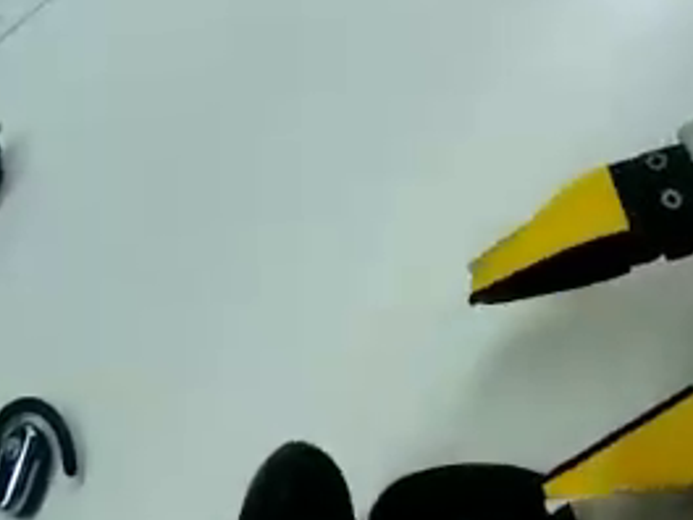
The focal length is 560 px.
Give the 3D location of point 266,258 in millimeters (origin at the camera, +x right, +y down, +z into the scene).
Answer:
(-29, -1, 198)

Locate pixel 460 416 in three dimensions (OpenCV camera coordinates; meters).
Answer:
(0.033, 0.046, 0.157)

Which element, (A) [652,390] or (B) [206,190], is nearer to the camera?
(A) [652,390]

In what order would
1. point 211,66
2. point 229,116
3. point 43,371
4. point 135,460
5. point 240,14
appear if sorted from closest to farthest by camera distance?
point 135,460 < point 43,371 < point 229,116 < point 211,66 < point 240,14

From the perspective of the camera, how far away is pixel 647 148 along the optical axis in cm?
20.4

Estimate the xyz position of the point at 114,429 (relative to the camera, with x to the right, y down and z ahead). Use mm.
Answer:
(-83, 53, 174)

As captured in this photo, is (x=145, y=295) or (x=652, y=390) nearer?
(x=652, y=390)

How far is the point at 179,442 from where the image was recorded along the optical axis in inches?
6.60

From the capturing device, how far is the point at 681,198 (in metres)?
0.12

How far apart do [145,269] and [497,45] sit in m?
0.18

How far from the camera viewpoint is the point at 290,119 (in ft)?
0.77

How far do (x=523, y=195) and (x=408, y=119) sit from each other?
61mm

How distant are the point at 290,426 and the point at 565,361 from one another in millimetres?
89

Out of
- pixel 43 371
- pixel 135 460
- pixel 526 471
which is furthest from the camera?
pixel 43 371

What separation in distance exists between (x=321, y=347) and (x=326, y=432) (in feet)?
0.09

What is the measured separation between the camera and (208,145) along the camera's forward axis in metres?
0.23

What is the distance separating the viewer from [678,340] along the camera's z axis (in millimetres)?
158

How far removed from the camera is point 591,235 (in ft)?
0.41

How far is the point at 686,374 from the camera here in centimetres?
15.1

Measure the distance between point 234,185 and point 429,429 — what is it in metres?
0.12

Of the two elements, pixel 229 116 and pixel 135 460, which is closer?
pixel 135 460

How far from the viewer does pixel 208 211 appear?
215 millimetres

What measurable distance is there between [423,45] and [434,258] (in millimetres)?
122
